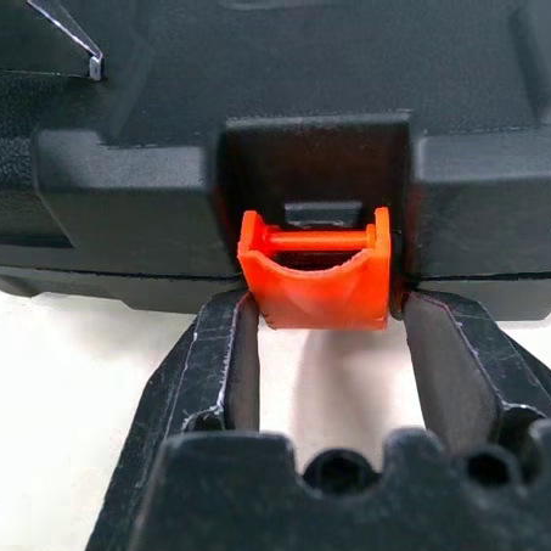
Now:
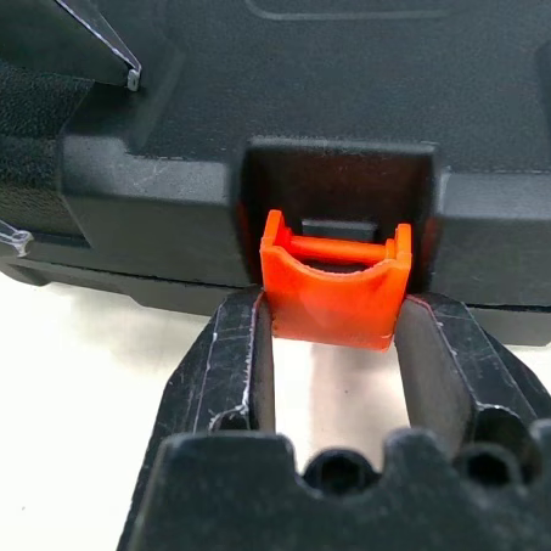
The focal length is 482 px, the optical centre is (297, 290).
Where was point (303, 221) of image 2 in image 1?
[285, 206]
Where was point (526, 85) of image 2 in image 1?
[499, 47]
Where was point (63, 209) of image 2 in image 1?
[43, 209]
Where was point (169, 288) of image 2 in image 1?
[157, 285]
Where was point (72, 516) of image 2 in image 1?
[72, 523]
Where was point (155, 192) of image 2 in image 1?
[131, 182]
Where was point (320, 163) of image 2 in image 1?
[296, 140]
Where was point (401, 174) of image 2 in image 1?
[379, 145]
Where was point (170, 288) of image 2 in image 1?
[158, 284]
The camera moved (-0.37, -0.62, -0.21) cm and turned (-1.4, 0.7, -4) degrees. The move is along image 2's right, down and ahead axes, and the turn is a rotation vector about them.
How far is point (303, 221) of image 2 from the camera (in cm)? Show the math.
Same point in image 1: (285, 206)
Lens distortion: small
Corrected for the turn = (285, 206) rotated by (1.4, -0.7, 4) degrees = (285, 193)
Disparity in y = 193 − 221 = -28 px
Pixels from centre = 193 − 290 = -97 px
Depth = (focal length × move down − pixels from centre × move ahead) ÷ disparity = (482 × (-0.62) − (-97) × (-0.21)) ÷ (-28) = (-298.84 − 20.37) ÷ (-28) = -319.21 ÷ (-28) = 11.4 cm
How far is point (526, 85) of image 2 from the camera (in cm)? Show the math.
Same point in image 1: (499, 47)
Lens distortion: small
Corrected for the turn = (499, 47) rotated by (1.4, -0.7, 4) degrees = (512, 48)
Disparity in y = 48 − 85 = -37 px
Pixels from centre = 48 − 290 = -242 px
Depth = (focal length × move down − pixels from centre × move ahead) ÷ disparity = (482 × (-0.62) − (-242) × (-0.21)) ÷ (-37) = (-298.84 − 50.82) ÷ (-37) = -349.66 ÷ (-37) = 9.5 cm
